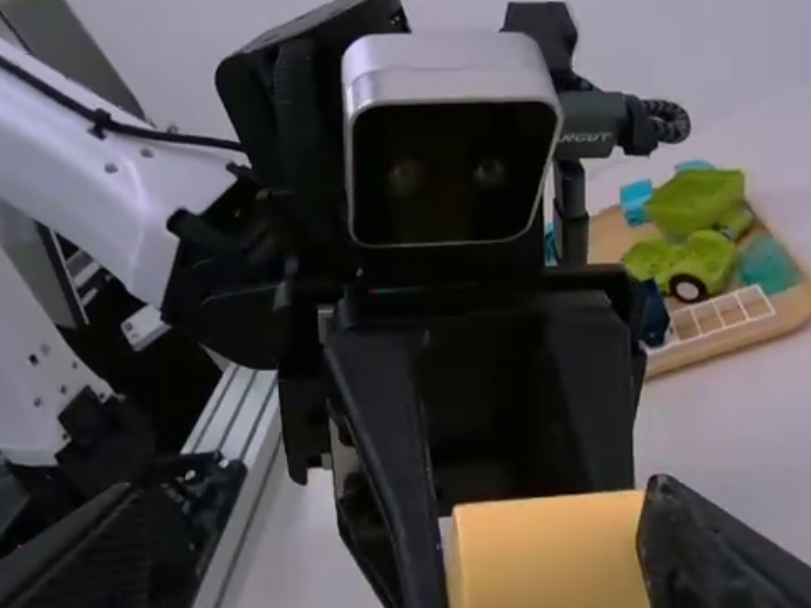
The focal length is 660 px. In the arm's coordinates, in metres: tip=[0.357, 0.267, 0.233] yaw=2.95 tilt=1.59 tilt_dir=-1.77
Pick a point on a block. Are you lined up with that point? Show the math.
Block: at (553, 588)
Spot straight below the gripper: (445, 588)
Gap right in the image: about 0.015 m
Gap up in the image: about -0.004 m
Image right, in the arm's axes = (cos(yaw), sin(yaw)) = (cos(2.95), sin(2.95)) = (-0.982, 0.190)
Image up, in the arm's axes = (-sin(yaw), cos(yaw)) = (-0.190, -0.982)
Move = gap right * image right + gap up * image up = 0.015 * (-0.982, 0.190) + (-0.004) * (-0.190, -0.982) = (-0.014, 0.007) m
New position = tip + move = (0.357, 0.267) + (-0.014, 0.007) = (0.343, 0.274) m
Length of the move = sqrt((-0.014)^2 + 0.007^2) = 0.016 m
Lined up (within 0.02 m)? 0.016 < 0.02, so yes
